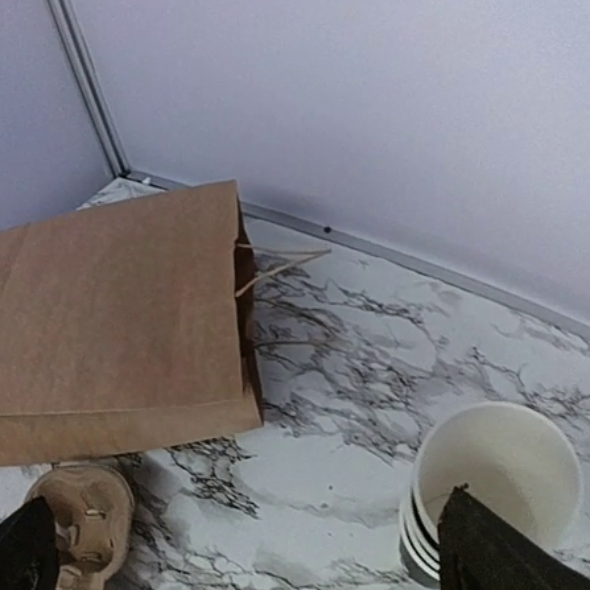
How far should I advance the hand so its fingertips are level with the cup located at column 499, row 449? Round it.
0.10 m
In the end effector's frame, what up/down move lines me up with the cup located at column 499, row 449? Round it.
0.08 m down
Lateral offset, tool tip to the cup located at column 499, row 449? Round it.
0.14 m right
